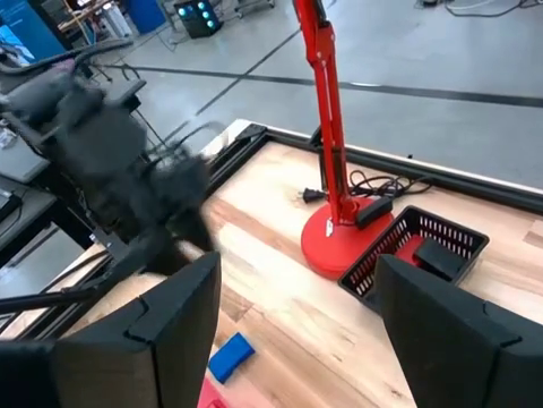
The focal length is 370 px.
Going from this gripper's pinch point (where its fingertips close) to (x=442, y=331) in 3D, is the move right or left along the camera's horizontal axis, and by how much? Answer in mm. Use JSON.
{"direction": "right", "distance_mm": 25}

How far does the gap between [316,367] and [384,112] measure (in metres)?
2.10

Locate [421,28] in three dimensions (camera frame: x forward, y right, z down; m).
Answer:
(2.880, 1.175, -1.371)

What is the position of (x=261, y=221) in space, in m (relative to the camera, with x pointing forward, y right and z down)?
(0.689, -0.018, 0.033)

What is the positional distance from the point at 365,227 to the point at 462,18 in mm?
2922

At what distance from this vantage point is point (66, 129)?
30.5 centimetres

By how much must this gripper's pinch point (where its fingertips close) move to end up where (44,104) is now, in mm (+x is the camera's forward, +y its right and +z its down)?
(234, -225, -113)

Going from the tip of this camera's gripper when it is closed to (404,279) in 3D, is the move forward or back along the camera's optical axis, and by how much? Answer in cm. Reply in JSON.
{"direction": "back", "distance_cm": 2.2}

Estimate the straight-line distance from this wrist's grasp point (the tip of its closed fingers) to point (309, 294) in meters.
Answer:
0.45

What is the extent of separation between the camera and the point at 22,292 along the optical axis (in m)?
2.35

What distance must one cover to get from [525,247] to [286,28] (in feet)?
13.64

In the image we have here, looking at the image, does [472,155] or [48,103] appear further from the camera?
[472,155]

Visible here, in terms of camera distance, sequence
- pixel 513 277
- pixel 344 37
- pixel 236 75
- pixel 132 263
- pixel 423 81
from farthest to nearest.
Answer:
pixel 236 75 > pixel 344 37 > pixel 423 81 > pixel 513 277 > pixel 132 263

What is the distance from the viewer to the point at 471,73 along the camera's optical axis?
224.0 cm

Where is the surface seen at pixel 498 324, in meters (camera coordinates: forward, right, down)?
(0.064, 0.040, 0.021)

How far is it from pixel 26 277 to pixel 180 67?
3138mm

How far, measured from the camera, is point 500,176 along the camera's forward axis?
5.320ft

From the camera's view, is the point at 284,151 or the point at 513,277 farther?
the point at 284,151

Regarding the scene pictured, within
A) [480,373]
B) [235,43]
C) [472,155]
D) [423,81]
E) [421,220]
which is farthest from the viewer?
[235,43]

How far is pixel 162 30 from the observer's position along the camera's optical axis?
6.14 m

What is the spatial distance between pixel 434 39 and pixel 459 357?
312.4 centimetres

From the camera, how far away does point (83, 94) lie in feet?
1.00

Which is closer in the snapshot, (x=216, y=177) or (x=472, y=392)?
(x=472, y=392)

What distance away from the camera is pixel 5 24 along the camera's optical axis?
0.87 metres

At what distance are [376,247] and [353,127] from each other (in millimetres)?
1936

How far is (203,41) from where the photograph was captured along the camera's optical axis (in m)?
5.06

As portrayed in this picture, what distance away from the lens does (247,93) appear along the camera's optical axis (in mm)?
3303
